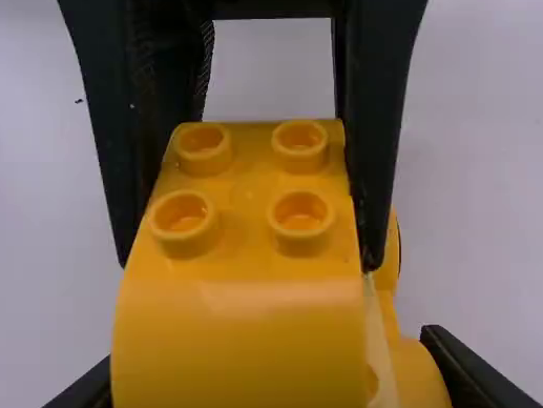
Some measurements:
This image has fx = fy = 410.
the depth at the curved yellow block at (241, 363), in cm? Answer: Estimated at 5.6 cm.
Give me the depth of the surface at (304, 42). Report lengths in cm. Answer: 23.1 cm.
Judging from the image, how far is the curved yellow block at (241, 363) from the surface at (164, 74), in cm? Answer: I'd say 7.0 cm.
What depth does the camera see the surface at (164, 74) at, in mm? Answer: It's 97 mm away.
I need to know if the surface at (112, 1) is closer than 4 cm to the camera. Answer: No.
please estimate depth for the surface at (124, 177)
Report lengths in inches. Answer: It's 2.8 in away.
